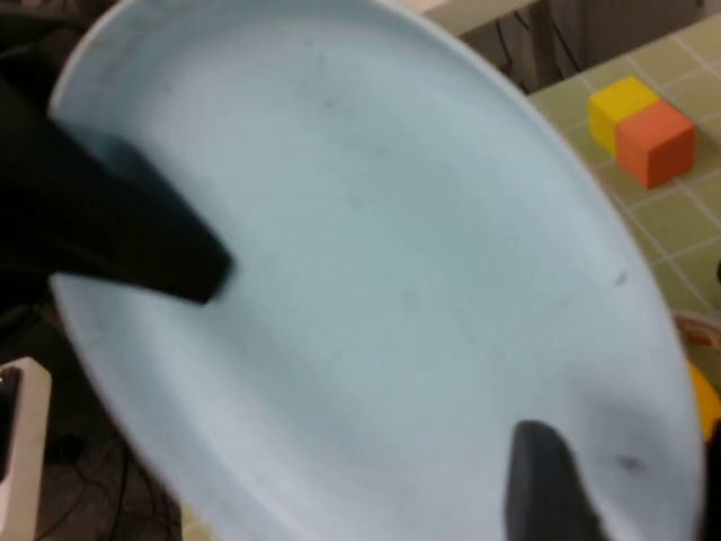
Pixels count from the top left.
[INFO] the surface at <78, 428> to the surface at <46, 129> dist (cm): 147.7
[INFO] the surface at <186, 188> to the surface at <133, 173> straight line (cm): 1.4
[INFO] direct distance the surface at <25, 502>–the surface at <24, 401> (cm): 5.9
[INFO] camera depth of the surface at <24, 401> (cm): 39.1
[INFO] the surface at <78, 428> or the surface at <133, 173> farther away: surface at <78, 428>
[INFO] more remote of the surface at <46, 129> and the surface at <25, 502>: surface at <25, 502>
